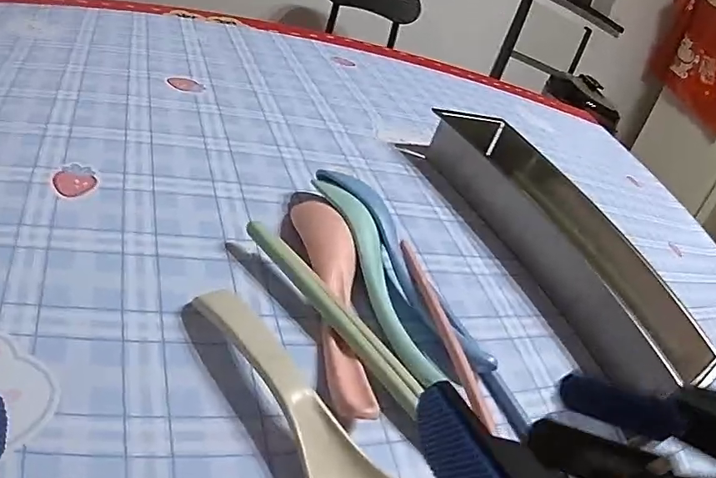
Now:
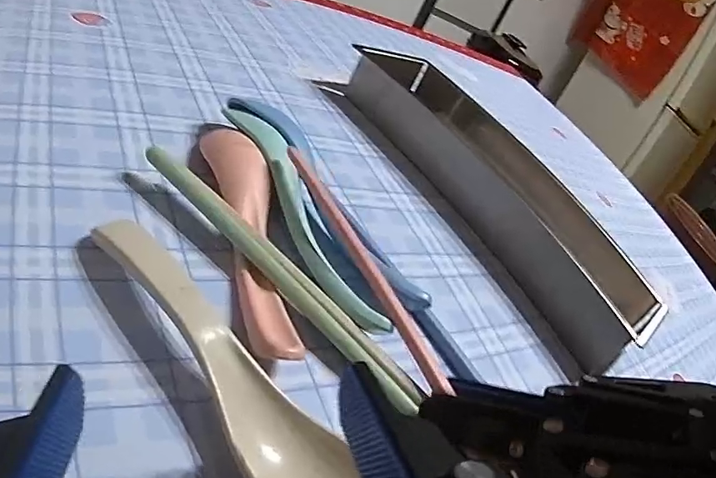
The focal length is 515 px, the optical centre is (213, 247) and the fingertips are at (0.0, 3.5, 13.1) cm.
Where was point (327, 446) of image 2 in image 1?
out of view
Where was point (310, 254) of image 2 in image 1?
[388, 320]
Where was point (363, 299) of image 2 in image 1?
[434, 362]
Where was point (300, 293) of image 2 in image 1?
[377, 359]
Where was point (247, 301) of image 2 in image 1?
[332, 365]
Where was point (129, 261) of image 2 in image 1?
[227, 326]
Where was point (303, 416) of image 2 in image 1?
[375, 469]
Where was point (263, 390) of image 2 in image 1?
[342, 446]
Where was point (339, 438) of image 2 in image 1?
out of view
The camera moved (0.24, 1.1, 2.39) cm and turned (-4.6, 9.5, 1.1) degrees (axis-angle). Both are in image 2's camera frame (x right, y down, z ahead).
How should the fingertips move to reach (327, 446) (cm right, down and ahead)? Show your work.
Same point in image 1: out of view, so can't triangulate
Estimated depth ~ 14.6 cm
Right of the camera ~ 3.5 cm
Down from the camera ~ 6.1 cm
From the fingertips = (right, down, depth) - fingertips = (3.5, 6.1, 14.6) - (0.0, 3.5, 13.1) = (3.5, 2.6, 1.5) cm
Between the fingers? no
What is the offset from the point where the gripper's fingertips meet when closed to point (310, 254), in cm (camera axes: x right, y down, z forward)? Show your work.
Same point in image 1: (388, 320)
Lens distortion: too large to triangulate
Estimated depth ~ 21.3 cm
Right of the camera = (x - centre x) * depth / focal length = (310 - 213) * 21.3 / 515 = 4.0 cm
Down from the camera = (y - centre y) * depth / focal length = (254 - 247) * 21.3 / 515 = 0.3 cm
From the fingertips = (right, down, depth) - fingertips = (4.0, 0.3, 21.3) - (0.0, 3.5, 13.1) = (4.0, -3.2, 8.2) cm
Between the fingers? no
